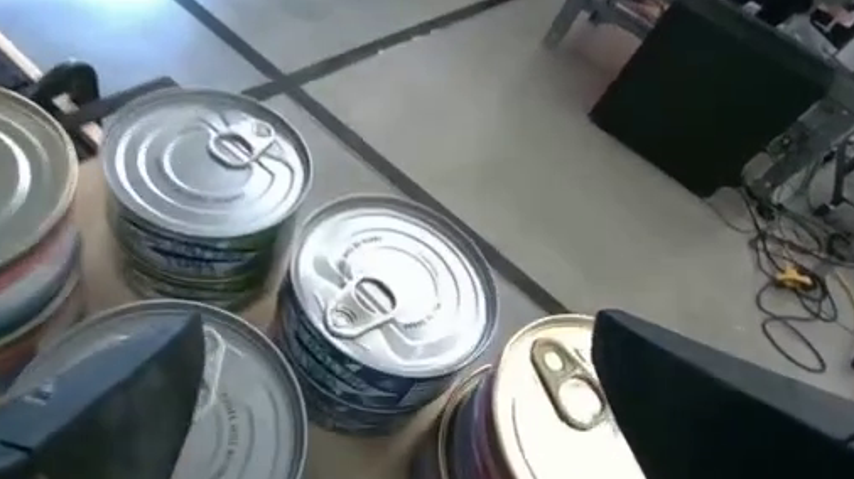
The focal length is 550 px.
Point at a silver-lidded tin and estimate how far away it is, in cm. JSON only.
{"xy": [206, 157], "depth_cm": 23.9}
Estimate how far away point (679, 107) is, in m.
2.111
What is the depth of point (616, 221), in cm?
200.2
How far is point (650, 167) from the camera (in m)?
2.269
